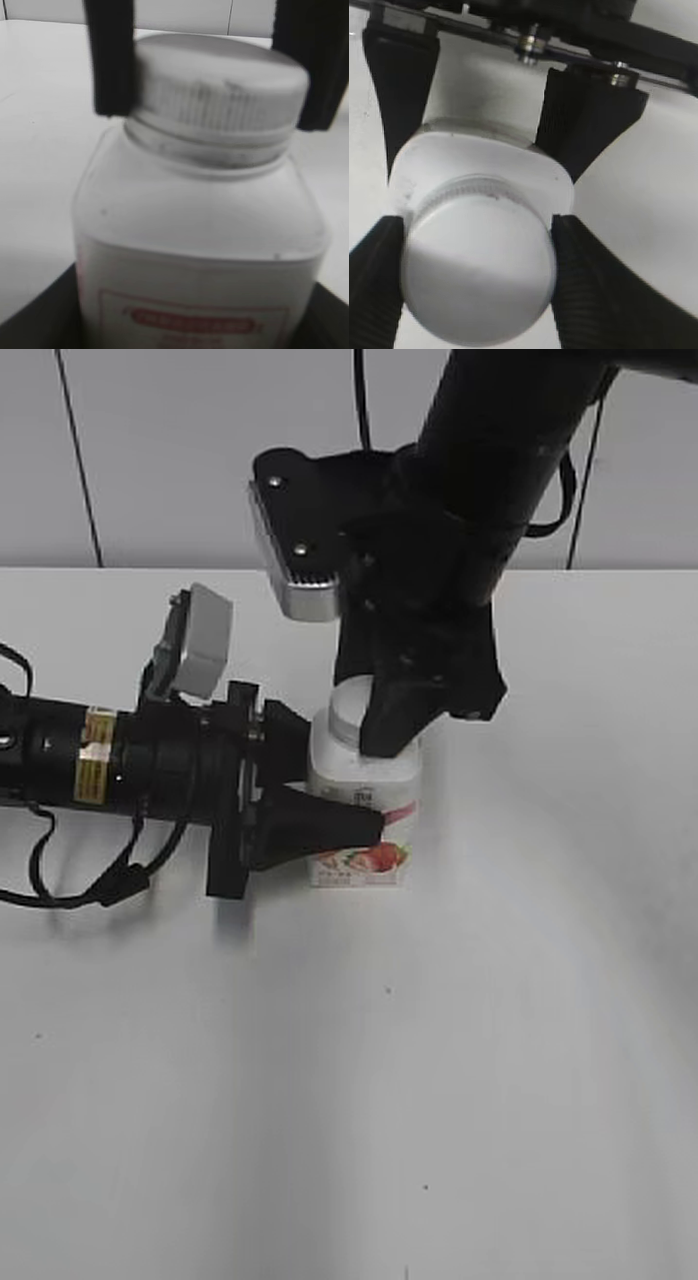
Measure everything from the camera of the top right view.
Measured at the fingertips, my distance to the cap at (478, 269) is 2.2 cm.
